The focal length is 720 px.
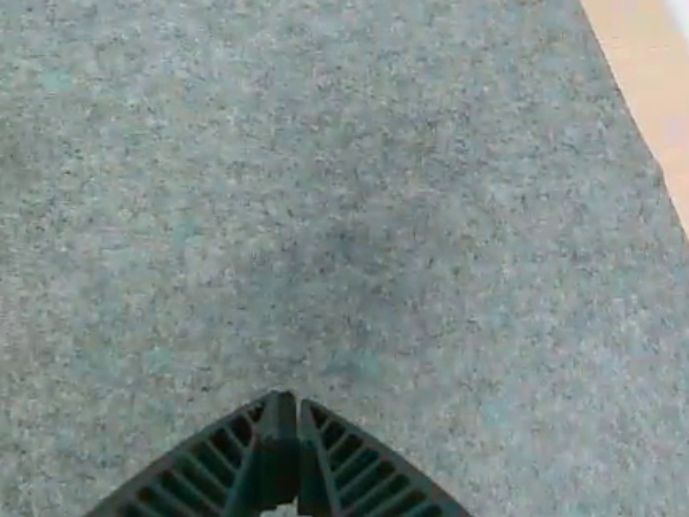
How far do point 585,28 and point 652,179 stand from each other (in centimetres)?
11.0

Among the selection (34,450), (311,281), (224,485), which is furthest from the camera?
(311,281)

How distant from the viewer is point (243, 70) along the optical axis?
407 millimetres

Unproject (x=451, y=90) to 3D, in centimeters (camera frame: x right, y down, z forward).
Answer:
(6.4, -10.0, 43.9)

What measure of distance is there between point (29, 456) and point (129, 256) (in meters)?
0.100

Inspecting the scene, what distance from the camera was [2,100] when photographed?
0.363 metres

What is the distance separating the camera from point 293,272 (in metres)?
0.370

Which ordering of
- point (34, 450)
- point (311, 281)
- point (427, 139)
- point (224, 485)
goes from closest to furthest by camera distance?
point (224, 485) → point (34, 450) → point (311, 281) → point (427, 139)

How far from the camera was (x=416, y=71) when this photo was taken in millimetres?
438

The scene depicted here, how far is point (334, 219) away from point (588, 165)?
168 mm

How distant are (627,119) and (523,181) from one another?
91 mm

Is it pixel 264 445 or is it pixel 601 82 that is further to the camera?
pixel 601 82

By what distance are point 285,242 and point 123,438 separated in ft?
0.407

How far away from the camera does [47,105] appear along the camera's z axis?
36.9cm

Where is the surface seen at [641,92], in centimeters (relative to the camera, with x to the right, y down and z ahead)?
(19.1, -10.6, 47.5)

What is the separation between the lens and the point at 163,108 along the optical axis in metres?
0.385

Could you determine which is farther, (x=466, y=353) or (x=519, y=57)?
(x=519, y=57)

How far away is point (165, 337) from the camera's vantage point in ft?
1.121

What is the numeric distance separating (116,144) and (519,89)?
241mm

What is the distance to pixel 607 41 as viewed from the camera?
48.3 cm

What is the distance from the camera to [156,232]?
1.176 ft

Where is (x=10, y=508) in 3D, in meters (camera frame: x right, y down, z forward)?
(-0.140, 0.105, 0.301)

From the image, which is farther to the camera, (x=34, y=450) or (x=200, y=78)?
(x=200, y=78)
